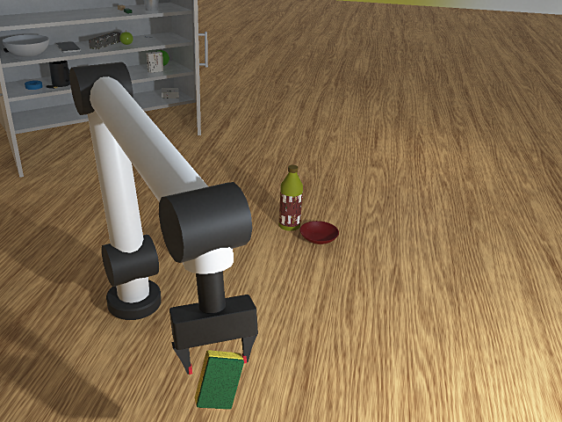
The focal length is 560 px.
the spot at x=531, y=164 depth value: 2.30 m
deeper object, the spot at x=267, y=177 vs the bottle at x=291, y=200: the spot at x=267, y=177
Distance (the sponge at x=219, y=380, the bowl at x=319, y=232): 0.88 m
